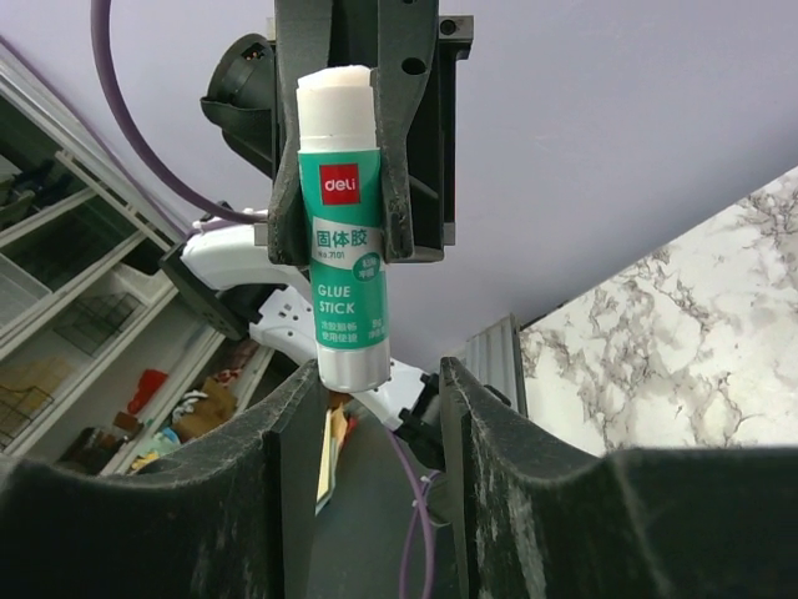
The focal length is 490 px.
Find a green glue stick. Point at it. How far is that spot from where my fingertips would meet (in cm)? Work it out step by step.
Where the fingertips would meet: pixel (383, 367), depth ≈ 14.9 cm
Green glue stick: pixel (339, 152), depth ≈ 10.5 cm
Forward = object depth − fingertip depth = 10.5 − 14.9 = -4.4 cm
Right of the fingertips ≈ -0.8 cm
Down from the fingertips ≈ -5.2 cm
Distance = √(forward² + right² + down²) = √((-4.4)² + (-0.8)² + (-5.2)²) = 6.9 cm
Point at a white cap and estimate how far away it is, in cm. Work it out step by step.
Position in the image: (333, 96)
Edges: (332, 67), (339, 150)
Size in pixels = √((339 − 332)² + (150 − 67)²) = 83 px
True size ≈ 1.8 cm
Distance from the camera = focal length × true size / size in pixels = 490 × 1.8 / 83 = 10.6 cm
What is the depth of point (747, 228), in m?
0.566
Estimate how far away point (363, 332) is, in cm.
11.9
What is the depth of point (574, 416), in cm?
56.1
